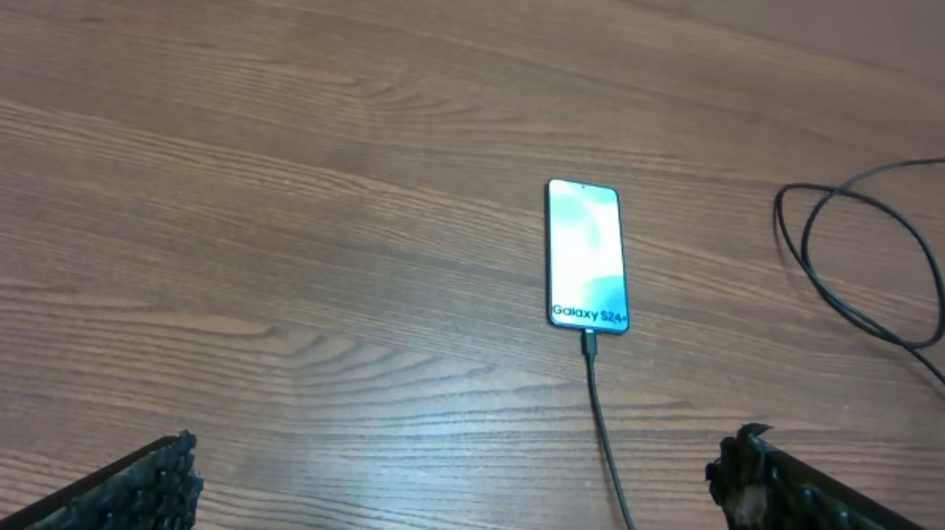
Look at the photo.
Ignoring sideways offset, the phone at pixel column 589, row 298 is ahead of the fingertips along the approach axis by 14 in.
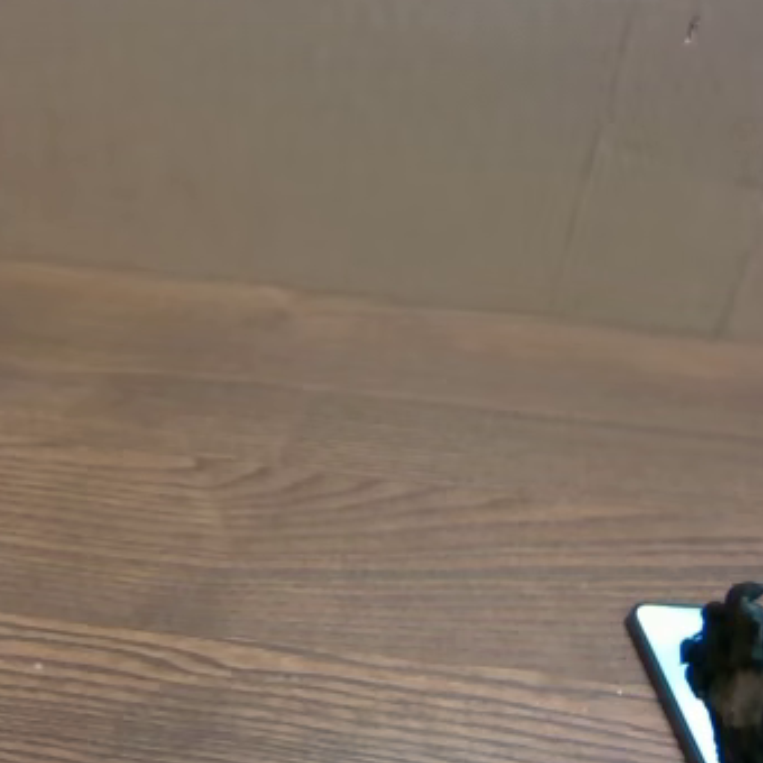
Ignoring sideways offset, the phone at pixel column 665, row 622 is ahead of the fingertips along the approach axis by 7 in.
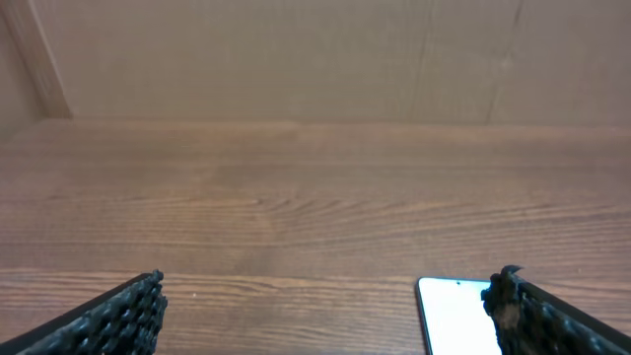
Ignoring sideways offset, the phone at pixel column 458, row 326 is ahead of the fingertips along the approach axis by 4 in.
